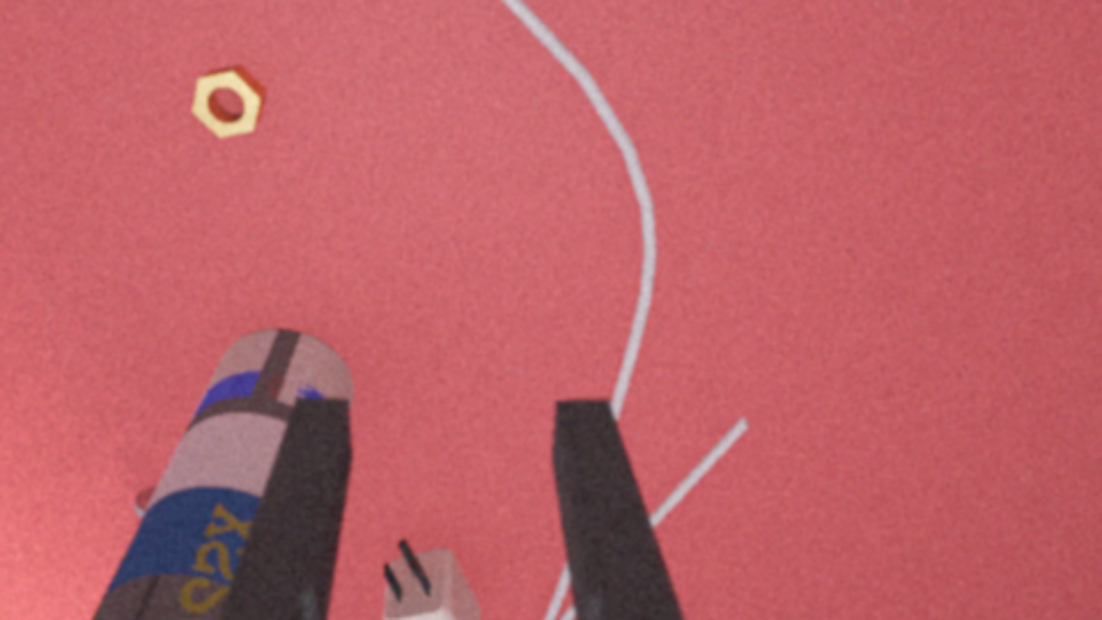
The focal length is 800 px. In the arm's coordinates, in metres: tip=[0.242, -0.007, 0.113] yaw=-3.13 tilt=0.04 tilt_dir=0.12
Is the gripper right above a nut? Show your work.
Nut: pixel (216, 111)
Going straight down, the gripper lands at: (473, 114)
Offset right in the image ~ -0.083 m
Offset up in the image ~ 0.002 m
Image right, in the arm's axes = (cos(yaw), sin(yaw)) = (cos(-3.13), sin(-3.13)) = (-1.000, -0.012)
Image up, in the arm's axes = (-sin(yaw), cos(yaw)) = (0.012, -1.000)
Move = offset right * image right + offset up * image up = -0.083 * (-1.000, -0.012) + 0.002 * (0.012, -1.000) = (0.083, -0.001) m
Target = tip + move = (0.242, -0.007) + (0.083, -0.001) = (0.325, -0.008) m
Distance to move = sqrt(0.083**2 + (-0.001)**2) = 0.083 m
Lined up (within 0.02 m)? 0.083 >= 0.02, so no
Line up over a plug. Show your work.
Plug: pixel (432, 616)
Going straight down, the gripper lands at: (473, 114)
Offset right in the image ~ -0.013 m
Offset up in the image ~ -0.199 m
Image right, in the arm's axes = (cos(yaw), sin(yaw)) = (cos(-3.13), sin(-3.13)) = (-1.000, -0.012)
Image up, in the arm's axes = (-sin(yaw), cos(yaw)) = (0.012, -1.000)
Move = offset right * image right + offset up * image up = -0.013 * (-1.000, -0.012) + (-0.199) * (0.012, -1.000) = (0.011, 0.199) m
Target = tip + move = (0.242, -0.007) + (0.011, 0.199) = (0.253, 0.192) m
Distance to move = sqrt(0.011**2 + 0.199**2) = 0.199 m
Already lined up (within 0.02 m)? 0.199 >= 0.02, so no
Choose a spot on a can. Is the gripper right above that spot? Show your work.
Can: pixel (203, 510)
Going straight down, the gripper lands at: (473, 114)
Offset right in the image ~ -0.071 m
Offset up in the image ~ -0.083 m
Image right, in the arm's axes = (cos(yaw), sin(yaw)) = (cos(-3.13), sin(-3.13)) = (-1.000, -0.012)
Image up, in the arm's axes = (-sin(yaw), cos(yaw)) = (0.012, -1.000)
Move = offset right * image right + offset up * image up = -0.071 * (-1.000, -0.012) + (-0.083) * (0.012, -1.000) = (0.070, 0.084) m
Target = tip + move = (0.242, -0.007) + (0.070, 0.084) = (0.312, 0.077) m
Distance to move = sqrt(0.070**2 + 0.084**2) = 0.109 m
Lined up (within 0.02 m)? 0.109 >= 0.02, so no
